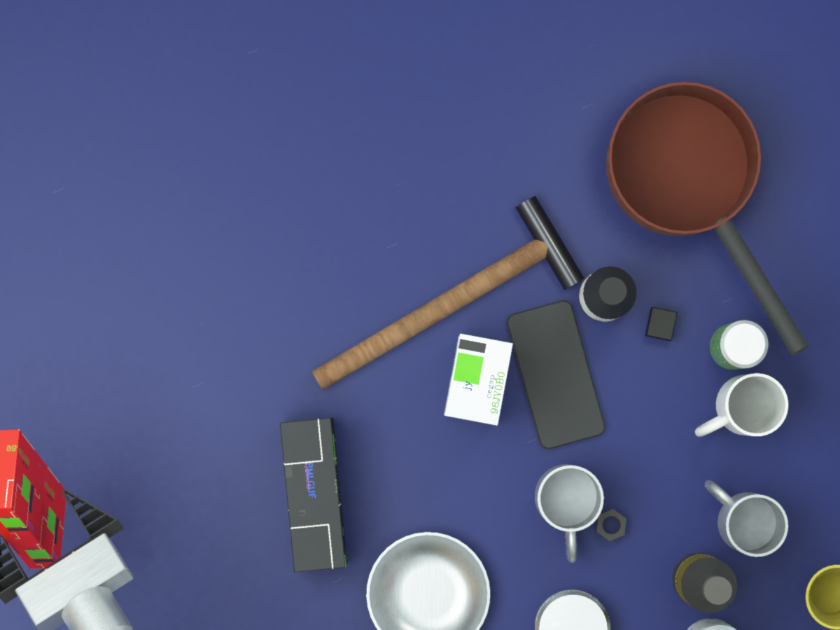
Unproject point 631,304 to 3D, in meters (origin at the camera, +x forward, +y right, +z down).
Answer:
(3.424, 0.234, -0.012)

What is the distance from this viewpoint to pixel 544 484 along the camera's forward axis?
353.3 cm

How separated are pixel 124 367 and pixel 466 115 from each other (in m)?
0.488

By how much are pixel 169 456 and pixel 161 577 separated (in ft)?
0.455

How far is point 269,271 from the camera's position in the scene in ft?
11.628

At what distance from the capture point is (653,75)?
3.551 m

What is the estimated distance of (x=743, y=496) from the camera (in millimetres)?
3460

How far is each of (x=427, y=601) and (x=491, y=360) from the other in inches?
12.61

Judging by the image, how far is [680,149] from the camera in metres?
3.545

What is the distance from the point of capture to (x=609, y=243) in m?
3.545

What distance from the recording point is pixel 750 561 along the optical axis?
3.534 metres

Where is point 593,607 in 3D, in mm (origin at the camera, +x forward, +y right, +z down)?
(3498, 196, 331)

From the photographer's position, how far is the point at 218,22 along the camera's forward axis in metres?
3.553

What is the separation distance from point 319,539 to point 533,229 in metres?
0.431
